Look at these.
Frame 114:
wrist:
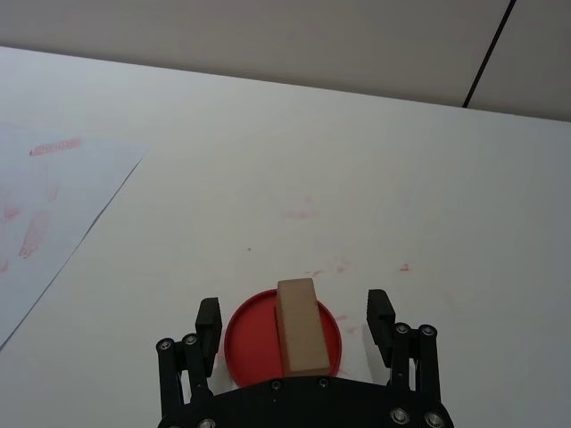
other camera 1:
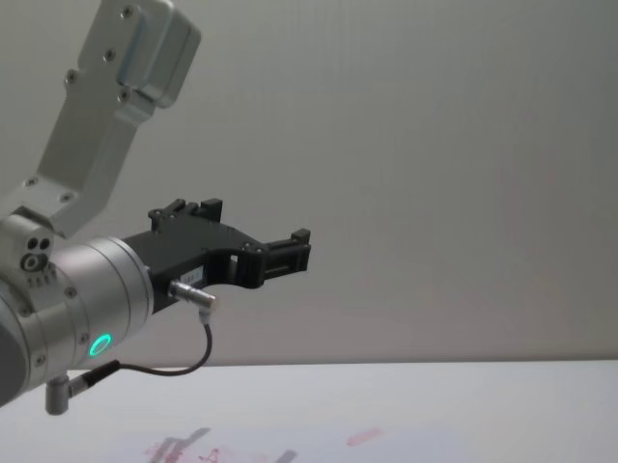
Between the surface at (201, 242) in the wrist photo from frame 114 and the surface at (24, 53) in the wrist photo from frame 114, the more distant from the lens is the surface at (24, 53) in the wrist photo from frame 114.
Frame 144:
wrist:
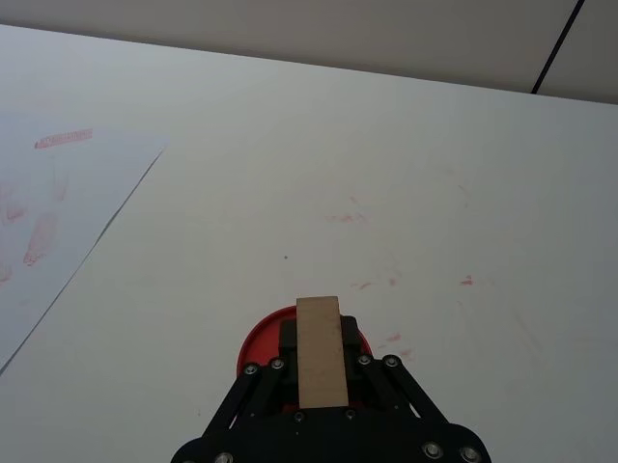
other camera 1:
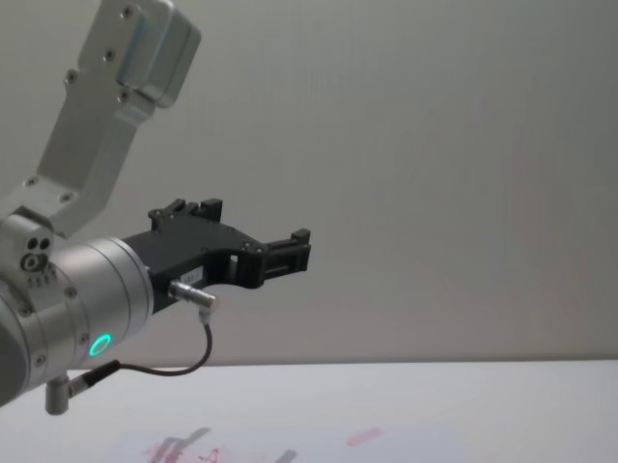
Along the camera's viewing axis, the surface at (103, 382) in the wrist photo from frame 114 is 190 mm out.
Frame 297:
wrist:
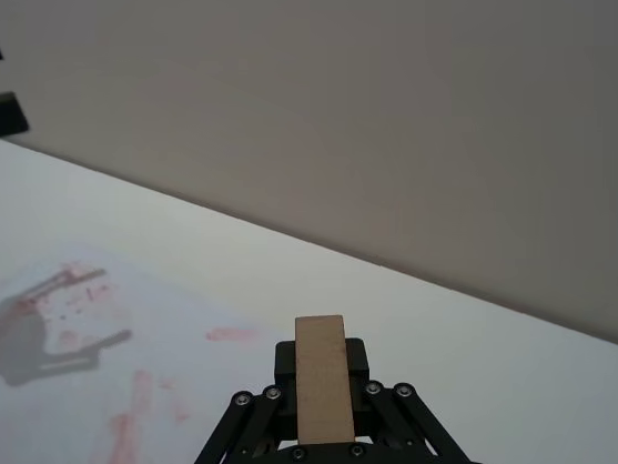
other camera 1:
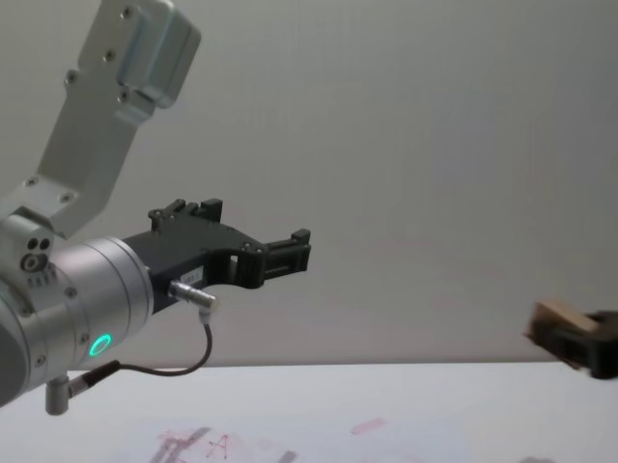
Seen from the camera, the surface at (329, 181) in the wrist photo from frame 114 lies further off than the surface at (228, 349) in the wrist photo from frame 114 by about 101 mm.
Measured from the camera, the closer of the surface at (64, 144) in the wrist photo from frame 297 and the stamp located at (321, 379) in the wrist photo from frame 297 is the stamp located at (321, 379) in the wrist photo from frame 297.
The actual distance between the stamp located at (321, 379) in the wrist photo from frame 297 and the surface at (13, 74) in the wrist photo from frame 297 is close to 606 mm.
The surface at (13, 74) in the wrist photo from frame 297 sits 548 mm from the camera.
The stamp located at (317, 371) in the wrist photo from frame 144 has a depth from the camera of 138 mm.
